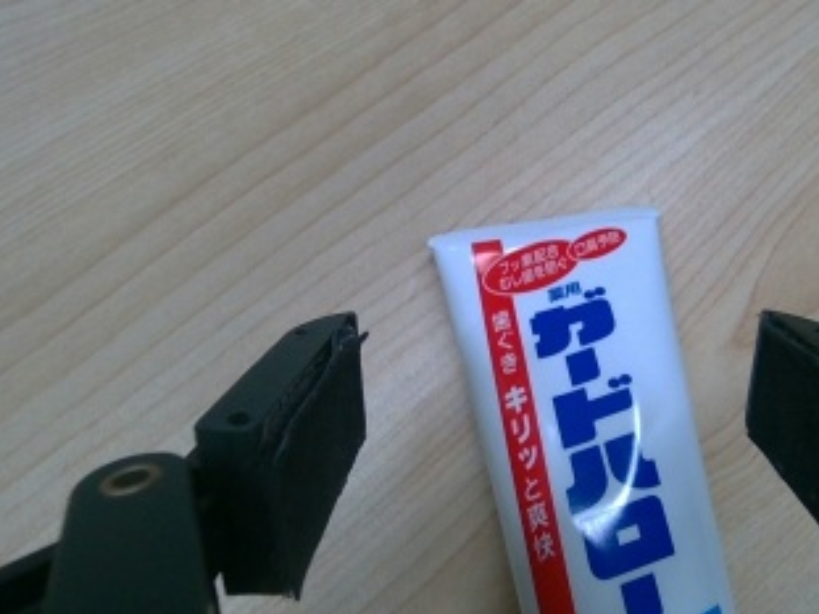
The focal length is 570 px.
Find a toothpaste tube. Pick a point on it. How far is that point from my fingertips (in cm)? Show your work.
Where the fingertips would meet: at (549, 349), depth ≈ 11.2 cm
Toothpaste tube: at (554, 283), depth ≈ 13.8 cm
Ahead = object depth − fingertip depth = 13.8 − 11.2 = 2.6 cm
Right of the fingertips ≈ 0.4 cm
Down from the fingertips ≈ -1.4 cm
Total distance = √(ahead² + right² + down²) = √(2.6² + 0.4² + (-1.4)²) = 3.0 cm
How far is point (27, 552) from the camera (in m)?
0.136
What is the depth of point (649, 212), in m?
0.152
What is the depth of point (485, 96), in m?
0.168
